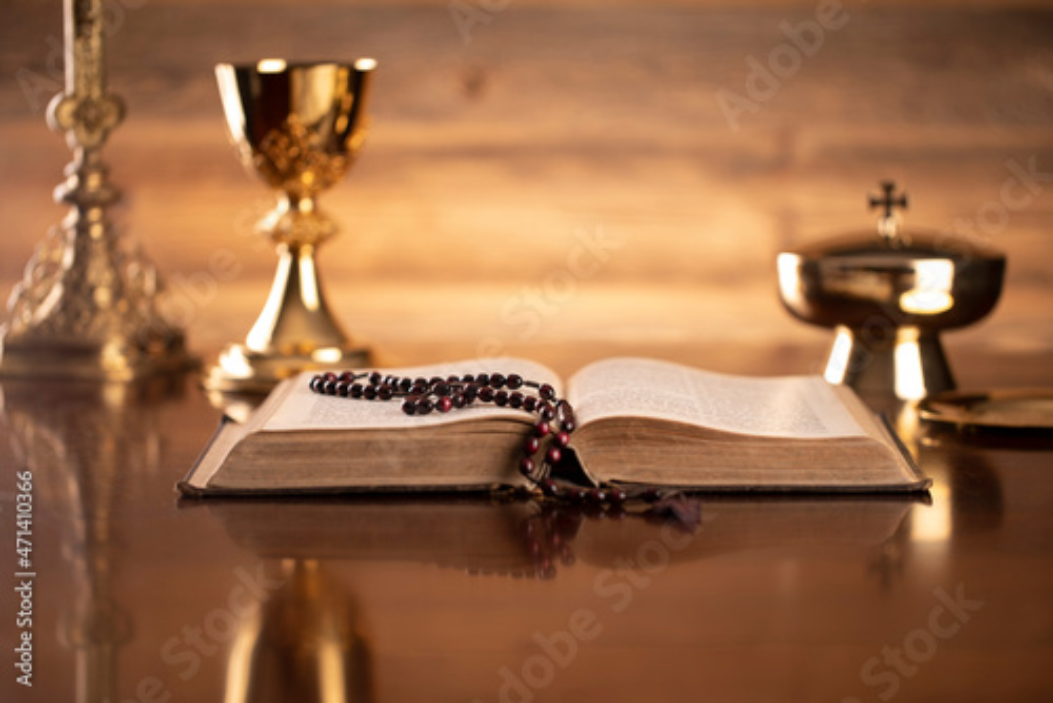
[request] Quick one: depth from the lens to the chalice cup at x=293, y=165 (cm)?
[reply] Around 140.8 cm.
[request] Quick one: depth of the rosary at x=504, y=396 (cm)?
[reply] Around 107.4 cm.
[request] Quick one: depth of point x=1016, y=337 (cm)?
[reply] Around 189.5 cm.
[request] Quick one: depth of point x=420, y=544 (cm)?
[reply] Around 98.3 cm.
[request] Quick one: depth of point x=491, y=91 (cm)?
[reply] Around 187.5 cm.
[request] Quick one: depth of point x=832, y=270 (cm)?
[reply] Around 131.6 cm.
